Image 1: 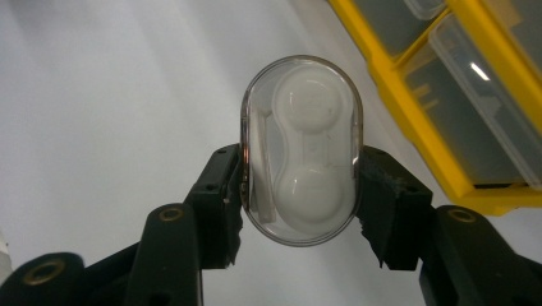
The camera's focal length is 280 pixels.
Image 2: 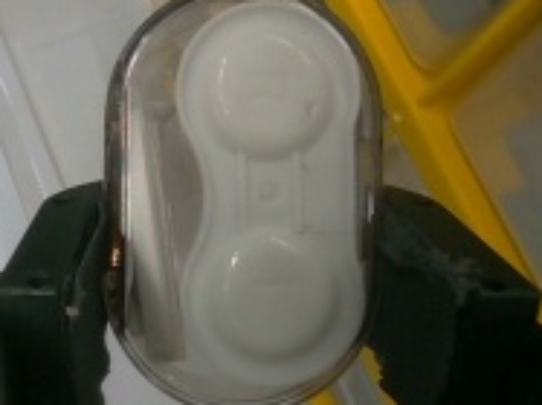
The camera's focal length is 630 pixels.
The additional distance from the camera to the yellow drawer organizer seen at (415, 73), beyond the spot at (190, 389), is 92 millimeters.
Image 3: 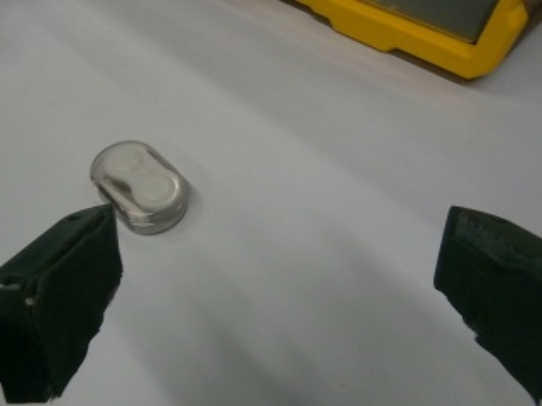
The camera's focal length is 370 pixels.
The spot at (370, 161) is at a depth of 240 millimeters.
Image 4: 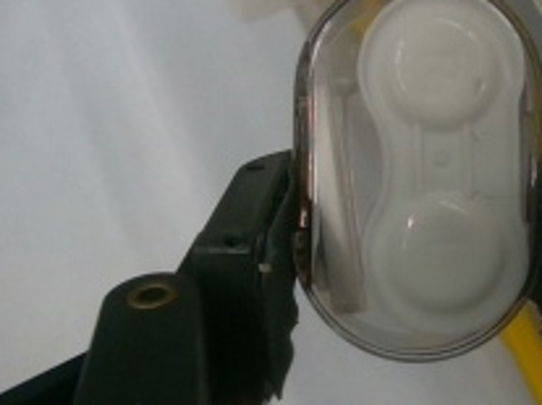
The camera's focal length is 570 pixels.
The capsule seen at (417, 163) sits 78 millimeters from the camera.
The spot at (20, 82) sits 367 millimeters from the camera.
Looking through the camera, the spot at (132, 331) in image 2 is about 81 millimeters away.
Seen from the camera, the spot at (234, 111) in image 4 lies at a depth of 357 millimeters.
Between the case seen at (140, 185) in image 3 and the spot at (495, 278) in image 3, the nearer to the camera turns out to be the spot at (495, 278) in image 3.
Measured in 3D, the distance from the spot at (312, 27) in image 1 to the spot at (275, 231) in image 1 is 251 millimeters.
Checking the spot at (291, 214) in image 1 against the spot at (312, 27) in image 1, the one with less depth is the spot at (291, 214) in image 1.
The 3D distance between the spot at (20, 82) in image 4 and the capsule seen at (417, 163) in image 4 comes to 343 millimeters.
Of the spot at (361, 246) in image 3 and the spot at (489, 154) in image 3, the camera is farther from the spot at (489, 154) in image 3.
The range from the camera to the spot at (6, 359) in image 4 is 338 millimeters.
